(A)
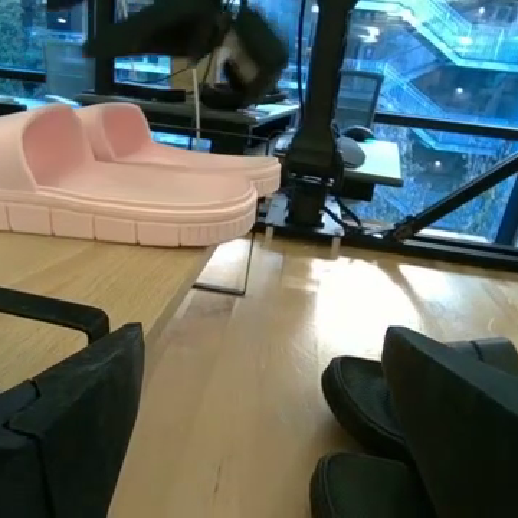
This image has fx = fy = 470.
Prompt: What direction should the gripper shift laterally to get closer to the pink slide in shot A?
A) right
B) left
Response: B

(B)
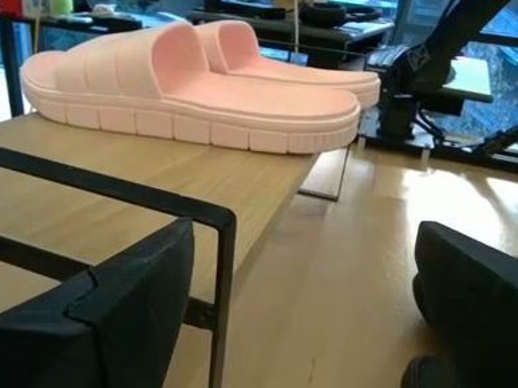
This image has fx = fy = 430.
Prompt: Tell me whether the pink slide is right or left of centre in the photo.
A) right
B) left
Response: B

